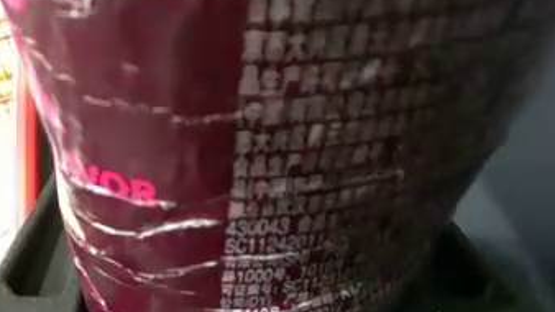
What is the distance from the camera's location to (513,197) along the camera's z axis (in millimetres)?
201

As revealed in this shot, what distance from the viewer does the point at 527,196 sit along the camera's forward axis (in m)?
0.201

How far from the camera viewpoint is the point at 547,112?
22.5cm

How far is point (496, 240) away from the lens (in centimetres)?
19.2

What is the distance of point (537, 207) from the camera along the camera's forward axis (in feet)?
0.649

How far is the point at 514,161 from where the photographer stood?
0.693 feet

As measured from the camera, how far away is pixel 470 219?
198mm
